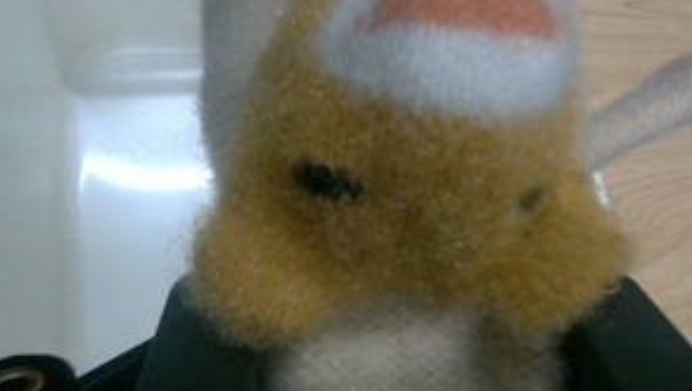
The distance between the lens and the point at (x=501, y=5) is 63 mm.
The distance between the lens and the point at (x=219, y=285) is 70 mm.
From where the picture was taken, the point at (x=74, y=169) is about 229 mm away.
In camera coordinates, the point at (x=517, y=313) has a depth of 70 mm.
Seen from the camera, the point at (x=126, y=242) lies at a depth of 225 mm.
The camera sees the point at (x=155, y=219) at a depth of 231 mm.
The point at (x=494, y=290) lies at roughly 70 mm from the camera.
